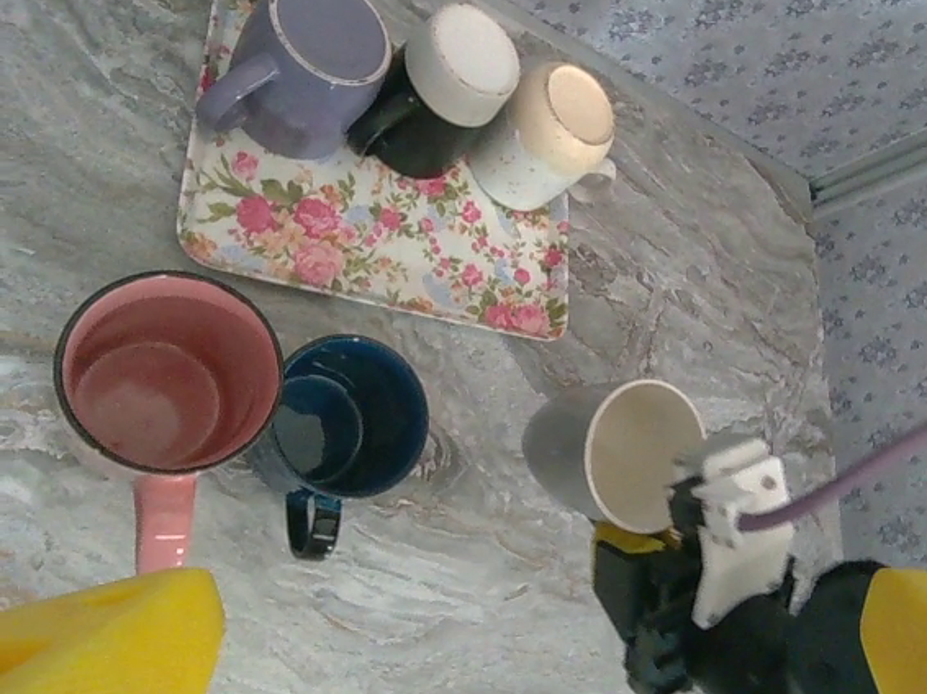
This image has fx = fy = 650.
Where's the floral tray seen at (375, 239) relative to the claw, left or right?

left

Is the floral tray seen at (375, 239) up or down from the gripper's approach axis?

down

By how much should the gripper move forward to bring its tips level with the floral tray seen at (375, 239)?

388 millimeters

